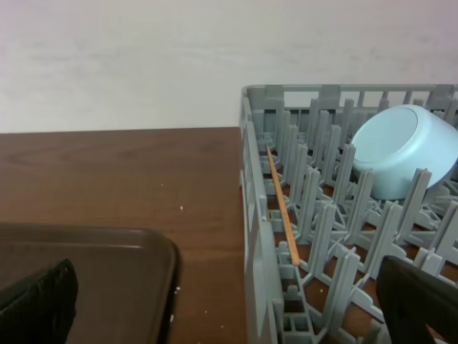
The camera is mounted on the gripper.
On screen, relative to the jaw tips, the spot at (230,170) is higher.
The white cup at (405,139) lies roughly 12 inches from the fingertips.
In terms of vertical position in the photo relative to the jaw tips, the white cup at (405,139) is further up.
